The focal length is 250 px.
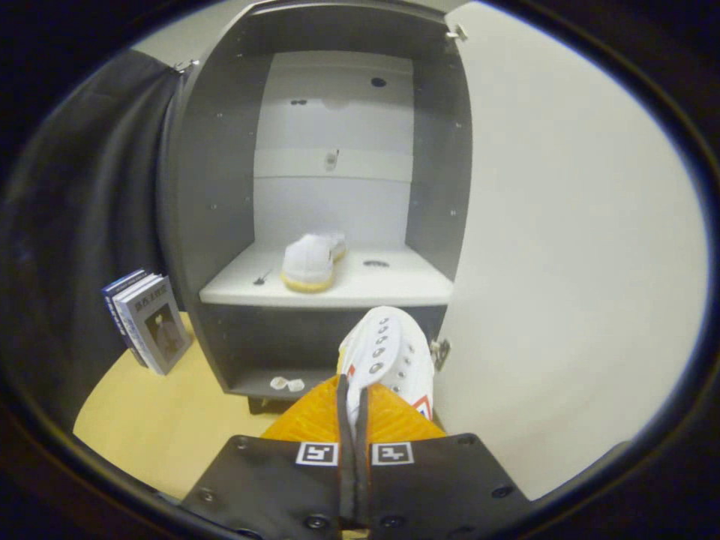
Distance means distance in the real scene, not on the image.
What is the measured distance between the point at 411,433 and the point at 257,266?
1.165ft

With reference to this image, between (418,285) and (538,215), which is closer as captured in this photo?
(538,215)

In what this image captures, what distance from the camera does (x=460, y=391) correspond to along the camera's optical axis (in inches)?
11.56

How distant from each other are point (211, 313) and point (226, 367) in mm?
113

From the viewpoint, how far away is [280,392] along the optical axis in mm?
336

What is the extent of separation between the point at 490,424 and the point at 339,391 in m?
0.24

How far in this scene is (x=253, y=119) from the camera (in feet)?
1.27

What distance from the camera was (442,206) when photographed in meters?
0.39

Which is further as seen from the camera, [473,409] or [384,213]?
[384,213]

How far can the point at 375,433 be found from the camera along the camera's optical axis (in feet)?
0.26

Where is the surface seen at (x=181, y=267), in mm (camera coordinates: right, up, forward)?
(-211, 6, 236)

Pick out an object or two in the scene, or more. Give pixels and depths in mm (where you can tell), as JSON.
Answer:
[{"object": "shoe cabinet", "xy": [207, 202], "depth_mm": 281}, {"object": "tan sole", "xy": [307, 287], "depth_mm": 291}, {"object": "white shelf", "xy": [387, 286], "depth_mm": 335}, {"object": "light wooden floor", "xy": [169, 427]}]

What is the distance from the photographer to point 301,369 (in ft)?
1.29

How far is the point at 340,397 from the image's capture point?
0.11 m

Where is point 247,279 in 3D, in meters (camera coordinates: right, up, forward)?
(-0.157, -0.014, 0.320)

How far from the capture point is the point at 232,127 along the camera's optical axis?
0.989 ft

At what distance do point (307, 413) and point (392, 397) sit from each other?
0.04 metres
